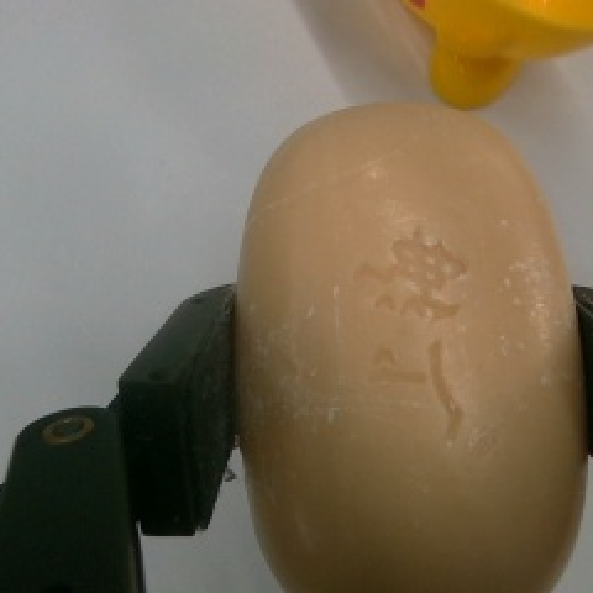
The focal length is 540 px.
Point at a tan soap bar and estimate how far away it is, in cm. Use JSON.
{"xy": [413, 413], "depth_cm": 7.1}
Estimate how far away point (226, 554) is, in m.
0.152
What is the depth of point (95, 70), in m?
0.190
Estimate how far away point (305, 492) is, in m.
0.073
